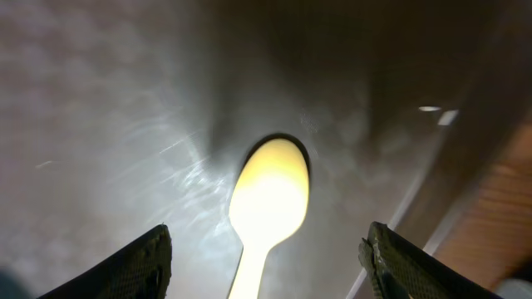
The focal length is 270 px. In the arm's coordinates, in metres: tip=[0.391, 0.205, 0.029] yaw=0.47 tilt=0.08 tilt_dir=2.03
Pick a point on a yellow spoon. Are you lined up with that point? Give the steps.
Yellow spoon: at (270, 193)
Spot straight below the gripper: (263, 207)
Offset right in the picture ≈ 0.003 m
Offset up in the picture ≈ 0.006 m
Picture right, in the arm's axes = (cos(yaw), sin(yaw)) = (cos(0.47), sin(0.47)) = (0.892, 0.453)
Picture up, in the arm's axes = (-sin(yaw), cos(yaw)) = (-0.453, 0.892)
Move = offset right × picture right + offset up × picture up = 0.003 × (0.892, 0.453) + 0.006 × (-0.453, 0.892) = (0.000, 0.007) m
New position = tip + move = (0.391, 0.205) + (0.000, 0.007) = (0.391, 0.212) m
Distance to move = √(0.000² + 0.007²) = 0.007 m
Lined up (within 0.02 m)? 0.007 < 0.02, so yes
